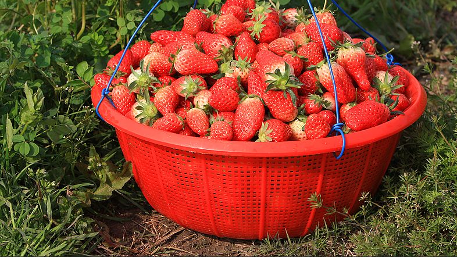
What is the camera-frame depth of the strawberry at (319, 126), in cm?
230.1
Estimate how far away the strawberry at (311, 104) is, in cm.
240.6
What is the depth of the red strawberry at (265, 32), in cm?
259.6
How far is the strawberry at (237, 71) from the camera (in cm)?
246.7
